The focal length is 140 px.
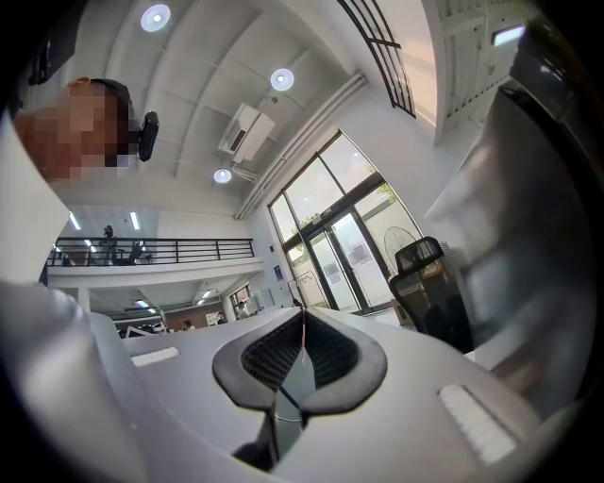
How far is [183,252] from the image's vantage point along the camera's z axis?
3480 millimetres

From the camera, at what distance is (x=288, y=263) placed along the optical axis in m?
4.501

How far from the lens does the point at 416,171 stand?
209.2 centimetres

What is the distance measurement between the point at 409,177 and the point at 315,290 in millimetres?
3475

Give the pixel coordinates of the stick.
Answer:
(303, 333)

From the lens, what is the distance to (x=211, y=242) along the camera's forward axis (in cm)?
423.5

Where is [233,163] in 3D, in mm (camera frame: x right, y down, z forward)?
(-2337, -2533, 4191)

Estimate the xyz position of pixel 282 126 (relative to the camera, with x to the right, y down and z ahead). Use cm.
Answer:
(-67.6, -373.2, 399.8)

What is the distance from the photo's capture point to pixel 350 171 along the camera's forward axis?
3.196 m

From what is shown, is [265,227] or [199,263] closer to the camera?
[199,263]

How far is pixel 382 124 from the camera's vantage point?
2386 mm

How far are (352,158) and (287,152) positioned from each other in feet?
6.135

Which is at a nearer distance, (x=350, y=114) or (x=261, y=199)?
(x=350, y=114)

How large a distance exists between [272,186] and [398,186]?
378.6 centimetres

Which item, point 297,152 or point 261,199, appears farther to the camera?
point 261,199

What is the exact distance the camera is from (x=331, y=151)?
11.608 ft

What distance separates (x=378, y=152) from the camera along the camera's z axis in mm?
2535

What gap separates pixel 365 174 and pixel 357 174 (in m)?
0.214
